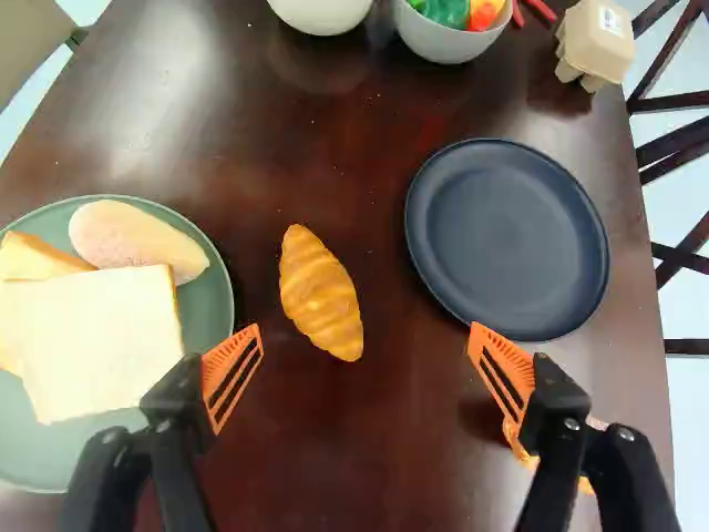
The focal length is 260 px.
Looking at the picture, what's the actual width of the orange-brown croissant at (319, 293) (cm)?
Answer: 7 centimetres
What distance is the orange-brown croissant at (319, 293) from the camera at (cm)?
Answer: 23 centimetres
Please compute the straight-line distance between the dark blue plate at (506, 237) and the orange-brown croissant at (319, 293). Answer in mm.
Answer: 238 millimetres
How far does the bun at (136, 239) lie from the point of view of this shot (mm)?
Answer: 208 millimetres
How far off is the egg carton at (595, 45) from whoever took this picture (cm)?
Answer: 36 centimetres
